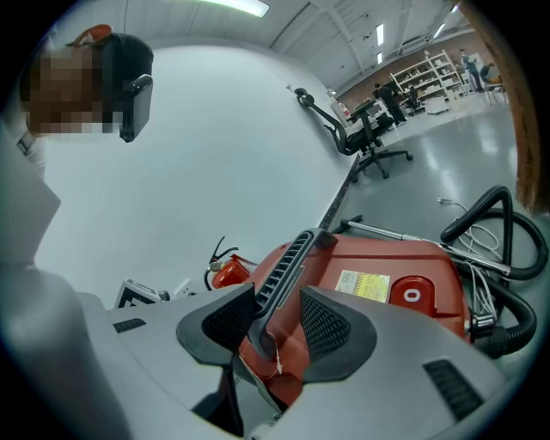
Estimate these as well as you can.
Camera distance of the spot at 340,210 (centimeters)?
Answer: 101.5 centimeters
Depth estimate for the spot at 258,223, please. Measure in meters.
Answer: 0.635 meters
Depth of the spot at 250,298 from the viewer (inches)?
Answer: 3.8 inches
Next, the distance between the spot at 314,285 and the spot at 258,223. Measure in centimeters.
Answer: 52.9 centimeters
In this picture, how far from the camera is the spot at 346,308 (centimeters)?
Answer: 6.5 centimeters
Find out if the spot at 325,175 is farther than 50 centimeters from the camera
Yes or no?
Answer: yes
